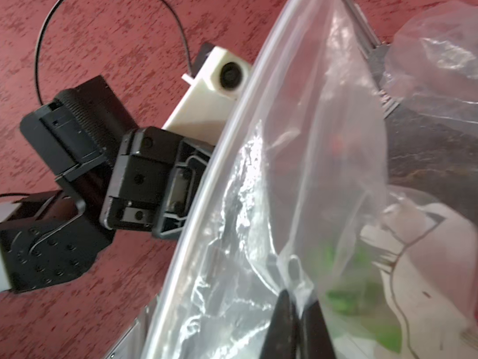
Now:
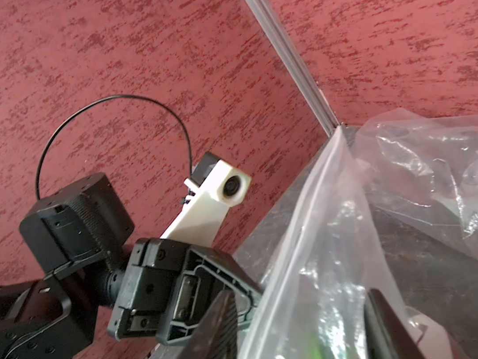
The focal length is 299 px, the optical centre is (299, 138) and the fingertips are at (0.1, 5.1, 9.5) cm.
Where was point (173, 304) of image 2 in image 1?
[166, 196]
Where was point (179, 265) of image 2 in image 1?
[172, 157]
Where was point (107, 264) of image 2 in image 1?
[109, 163]
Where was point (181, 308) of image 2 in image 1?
[174, 201]
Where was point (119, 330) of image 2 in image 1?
[108, 218]
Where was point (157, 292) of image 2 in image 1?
[149, 184]
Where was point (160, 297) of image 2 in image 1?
[154, 190]
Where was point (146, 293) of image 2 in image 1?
[136, 184]
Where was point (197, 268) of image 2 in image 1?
[189, 159]
